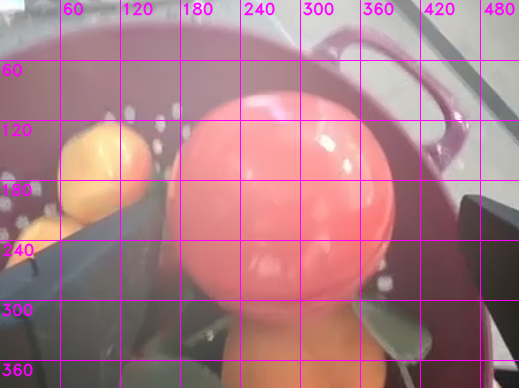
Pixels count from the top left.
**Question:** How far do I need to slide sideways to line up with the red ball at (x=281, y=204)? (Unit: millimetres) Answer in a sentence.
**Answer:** The side offset from the fingertips to the red ball at (x=281, y=204) works out to 10 mm left.

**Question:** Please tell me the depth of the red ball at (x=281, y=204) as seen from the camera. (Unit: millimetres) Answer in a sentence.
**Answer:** The distance from the camera to the red ball at (x=281, y=204) is 94 mm.

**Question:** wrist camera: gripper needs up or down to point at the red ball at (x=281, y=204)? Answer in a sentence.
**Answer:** To point straight at the red ball at (x=281, y=204), the robot's hand shifts in its camera picture up.

